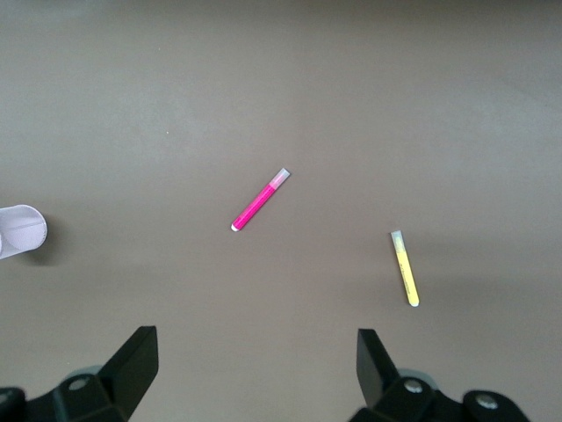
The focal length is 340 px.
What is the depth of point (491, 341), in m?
0.581
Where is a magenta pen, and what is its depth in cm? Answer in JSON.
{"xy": [272, 186], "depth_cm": 56.1}
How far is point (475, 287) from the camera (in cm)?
57.1
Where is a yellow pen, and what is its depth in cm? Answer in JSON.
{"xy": [397, 235], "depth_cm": 56.3}
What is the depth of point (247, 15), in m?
0.535
